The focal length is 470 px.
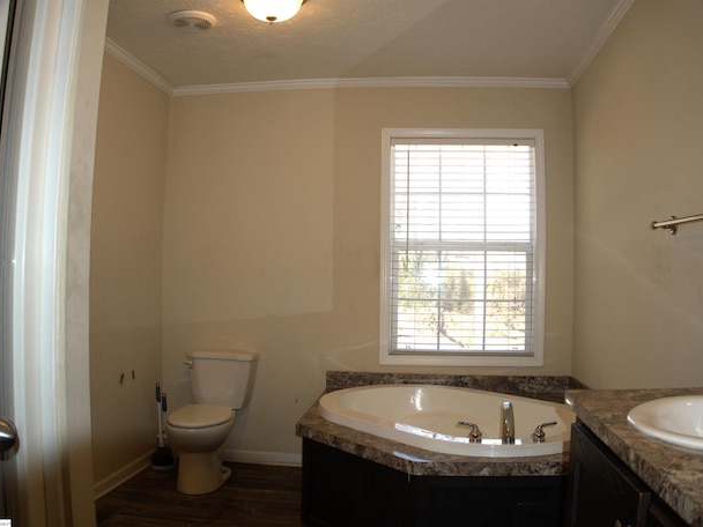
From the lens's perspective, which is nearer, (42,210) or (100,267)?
(42,210)

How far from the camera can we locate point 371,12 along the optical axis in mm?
2220

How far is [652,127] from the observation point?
191 cm

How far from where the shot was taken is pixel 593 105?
256 centimetres

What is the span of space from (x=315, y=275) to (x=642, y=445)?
7.55ft

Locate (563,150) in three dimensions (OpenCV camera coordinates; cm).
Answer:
(133, -71, 291)

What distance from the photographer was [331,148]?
3047 mm

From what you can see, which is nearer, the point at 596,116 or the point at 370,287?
the point at 596,116

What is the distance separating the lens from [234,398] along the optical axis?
2957 mm

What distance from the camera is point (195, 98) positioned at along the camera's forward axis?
125 inches

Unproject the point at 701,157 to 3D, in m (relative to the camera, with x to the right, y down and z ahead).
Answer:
(1.21, -0.37, 1.59)

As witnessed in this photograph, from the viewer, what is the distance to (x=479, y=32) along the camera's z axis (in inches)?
94.0

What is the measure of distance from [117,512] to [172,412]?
0.67 metres

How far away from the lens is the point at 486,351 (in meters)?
2.96

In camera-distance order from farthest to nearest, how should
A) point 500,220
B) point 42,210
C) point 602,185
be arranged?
point 500,220, point 602,185, point 42,210

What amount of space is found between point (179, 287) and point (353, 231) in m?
1.24

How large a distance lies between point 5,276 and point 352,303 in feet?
7.50

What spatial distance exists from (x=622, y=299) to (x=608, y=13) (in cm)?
136

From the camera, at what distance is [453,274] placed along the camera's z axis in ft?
9.79

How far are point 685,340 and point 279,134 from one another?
2.48 meters

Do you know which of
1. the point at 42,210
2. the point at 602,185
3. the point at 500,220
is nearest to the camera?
the point at 42,210

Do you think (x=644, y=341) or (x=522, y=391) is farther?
(x=522, y=391)

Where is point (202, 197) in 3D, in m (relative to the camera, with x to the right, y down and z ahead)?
(-1.00, -0.45, 3.16)
